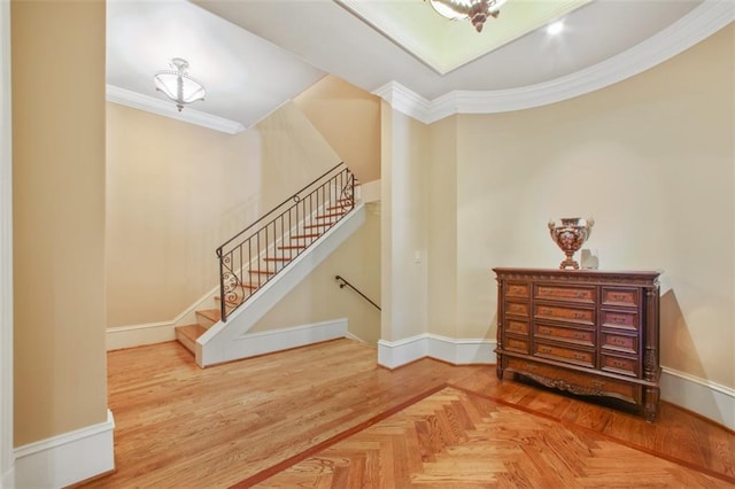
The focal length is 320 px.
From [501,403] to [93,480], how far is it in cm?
263

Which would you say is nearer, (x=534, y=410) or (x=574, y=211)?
(x=534, y=410)

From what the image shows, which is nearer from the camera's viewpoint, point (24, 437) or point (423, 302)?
point (24, 437)

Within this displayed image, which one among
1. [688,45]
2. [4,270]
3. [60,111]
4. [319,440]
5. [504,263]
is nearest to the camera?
[4,270]

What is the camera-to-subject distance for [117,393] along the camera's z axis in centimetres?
273

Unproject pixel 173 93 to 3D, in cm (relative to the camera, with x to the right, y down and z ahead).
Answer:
(-202, -158, 337)

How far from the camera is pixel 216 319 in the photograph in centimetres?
392

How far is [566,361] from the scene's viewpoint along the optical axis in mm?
2621

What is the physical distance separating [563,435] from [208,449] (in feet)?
7.37

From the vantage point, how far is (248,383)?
115 inches

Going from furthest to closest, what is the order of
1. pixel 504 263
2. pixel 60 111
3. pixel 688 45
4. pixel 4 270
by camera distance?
pixel 504 263, pixel 688 45, pixel 60 111, pixel 4 270

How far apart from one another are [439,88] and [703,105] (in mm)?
2080

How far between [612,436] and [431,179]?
274 cm

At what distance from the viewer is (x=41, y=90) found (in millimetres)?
1587

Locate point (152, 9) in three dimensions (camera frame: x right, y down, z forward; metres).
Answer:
(-1.78, -1.94, 2.67)

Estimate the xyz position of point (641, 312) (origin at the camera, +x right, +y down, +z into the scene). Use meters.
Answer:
(1.95, 0.49, 2.30)

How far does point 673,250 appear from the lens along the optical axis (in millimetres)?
2520

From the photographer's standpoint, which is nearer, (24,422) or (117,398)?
(24,422)

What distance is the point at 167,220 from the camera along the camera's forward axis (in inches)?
175

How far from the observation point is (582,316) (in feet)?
8.38

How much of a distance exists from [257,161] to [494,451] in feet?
16.7

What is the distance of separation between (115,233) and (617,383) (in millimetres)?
5411

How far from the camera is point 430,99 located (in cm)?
360
